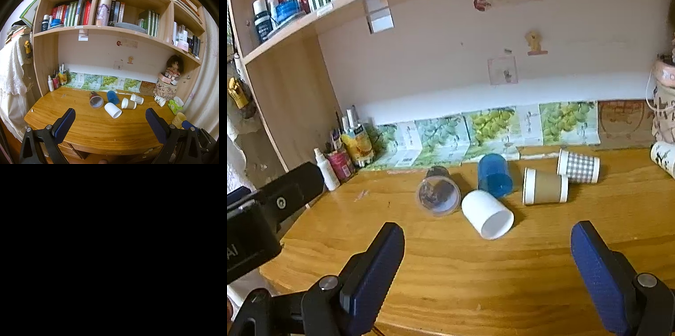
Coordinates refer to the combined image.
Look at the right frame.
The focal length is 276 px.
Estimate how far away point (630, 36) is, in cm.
55.9
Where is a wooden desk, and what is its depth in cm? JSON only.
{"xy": [530, 266], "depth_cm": 40.3}
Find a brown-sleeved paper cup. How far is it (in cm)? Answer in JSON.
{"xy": [545, 187], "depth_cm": 49.1}
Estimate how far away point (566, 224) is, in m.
0.461
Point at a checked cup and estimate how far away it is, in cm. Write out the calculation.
Location: (579, 167)
Endpoints: (576, 183), (582, 154)
Apparent size = √((582 - 576)² + (183 - 154)²) = 30 px
Real size ≈ 5.9 cm
Depth = focal length × real size / apparent size = 276 × 5.9 / 30 = 54.3 cm
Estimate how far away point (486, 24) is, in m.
0.614
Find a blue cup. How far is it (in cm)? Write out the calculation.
Location: (495, 173)
Endpoints: (477, 176), (511, 176)
Apparent size = 511 - 477 = 34 px
Real size ≈ 6.8 cm
Depth = focal length × real size / apparent size = 276 × 6.8 / 34 = 55.2 cm
